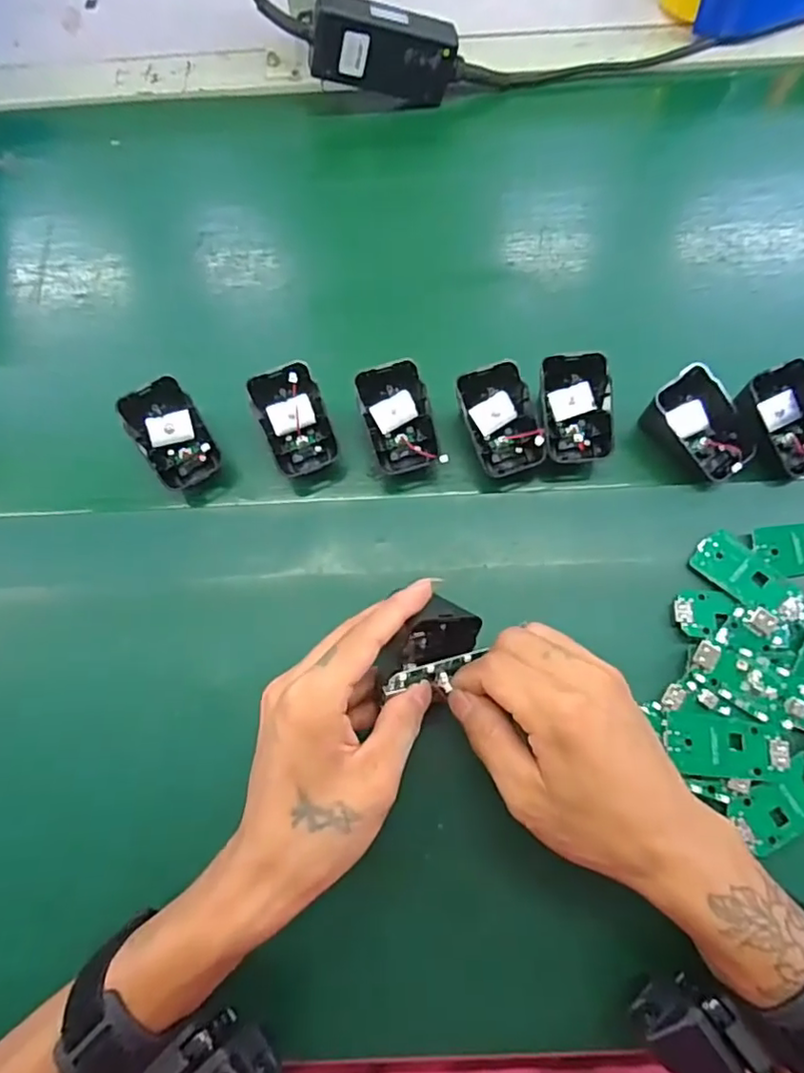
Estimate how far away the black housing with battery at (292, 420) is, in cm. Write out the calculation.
Endpoints: (276, 369), (314, 474)
True span ≈ 7.3 cm
Span in the image = √((314 - 276)² + (474 - 369)²) = 112 px
Focal length ≈ 600 px
Distance from the camera = focal length · true span / span in the image = 600 · 7.3 / 112 = 39.1 cm
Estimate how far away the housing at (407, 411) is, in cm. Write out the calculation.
Endpoints: (382, 366), (416, 472)
True span ≈ 7.3 cm
Span in the image = √((416 - 382)² + (472 - 366)²) = 111 px
Distance from the camera = focal length · true span / span in the image = 600 · 7.3 / 111 = 39.5 cm
